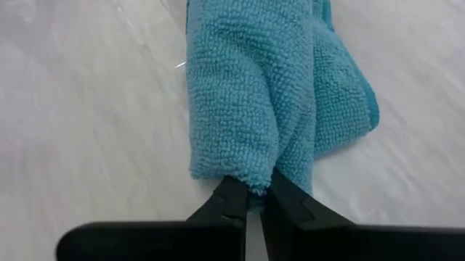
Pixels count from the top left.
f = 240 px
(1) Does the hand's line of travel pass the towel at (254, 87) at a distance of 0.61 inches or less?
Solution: Nope.
